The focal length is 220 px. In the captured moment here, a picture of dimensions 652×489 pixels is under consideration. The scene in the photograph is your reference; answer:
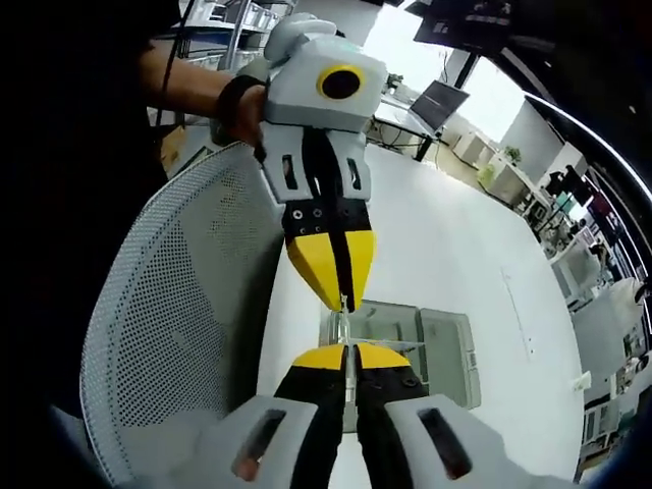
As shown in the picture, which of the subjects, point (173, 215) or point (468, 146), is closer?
point (173, 215)

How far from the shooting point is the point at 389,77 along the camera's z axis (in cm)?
206.8

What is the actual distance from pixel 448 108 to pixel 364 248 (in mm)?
859

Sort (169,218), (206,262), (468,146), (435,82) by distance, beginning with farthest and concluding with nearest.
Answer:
(468,146), (435,82), (206,262), (169,218)

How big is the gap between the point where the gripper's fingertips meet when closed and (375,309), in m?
0.156

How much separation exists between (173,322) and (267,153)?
0.173 meters

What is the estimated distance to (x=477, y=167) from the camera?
383.3 cm

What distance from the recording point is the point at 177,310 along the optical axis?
6.01 inches

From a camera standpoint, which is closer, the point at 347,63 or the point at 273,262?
the point at 347,63

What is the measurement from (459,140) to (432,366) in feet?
16.831

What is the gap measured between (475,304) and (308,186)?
0.424 meters

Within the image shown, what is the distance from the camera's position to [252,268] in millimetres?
273

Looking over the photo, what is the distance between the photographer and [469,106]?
3.363 m

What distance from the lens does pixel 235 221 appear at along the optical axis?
238 millimetres

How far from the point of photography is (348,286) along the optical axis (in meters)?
0.125

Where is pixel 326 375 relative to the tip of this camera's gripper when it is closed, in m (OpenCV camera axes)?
(-0.018, -0.004, -0.052)

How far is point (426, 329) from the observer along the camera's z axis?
0.284 meters

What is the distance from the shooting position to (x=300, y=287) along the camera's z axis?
0.297 meters

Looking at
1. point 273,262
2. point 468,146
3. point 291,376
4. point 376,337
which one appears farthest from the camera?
point 468,146

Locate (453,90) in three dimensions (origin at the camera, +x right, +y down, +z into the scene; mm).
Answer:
(460, -660, 627)

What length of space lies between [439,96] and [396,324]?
947mm

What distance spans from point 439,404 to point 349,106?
0.529 feet

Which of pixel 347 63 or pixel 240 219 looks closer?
pixel 347 63

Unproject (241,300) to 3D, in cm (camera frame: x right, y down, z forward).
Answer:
(-13.0, 6.6, 24.8)

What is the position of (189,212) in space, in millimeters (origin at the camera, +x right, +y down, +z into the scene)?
(-150, -35, 169)

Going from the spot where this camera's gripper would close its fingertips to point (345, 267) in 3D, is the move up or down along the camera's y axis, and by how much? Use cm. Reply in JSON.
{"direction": "up", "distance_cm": 4.4}

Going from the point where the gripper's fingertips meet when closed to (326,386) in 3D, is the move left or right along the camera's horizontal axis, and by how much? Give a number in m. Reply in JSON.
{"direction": "left", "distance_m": 0.018}
